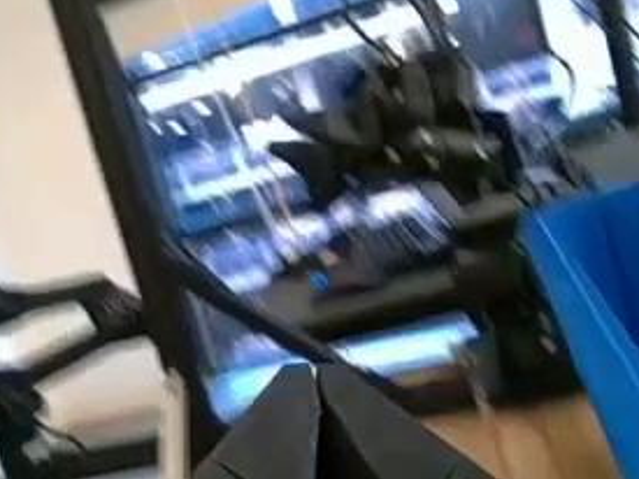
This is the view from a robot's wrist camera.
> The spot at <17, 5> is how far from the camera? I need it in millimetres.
The spot at <17, 5> sits about 2742 mm away.
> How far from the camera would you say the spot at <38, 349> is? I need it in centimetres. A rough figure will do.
That's 90 cm.
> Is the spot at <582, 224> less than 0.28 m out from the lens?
no
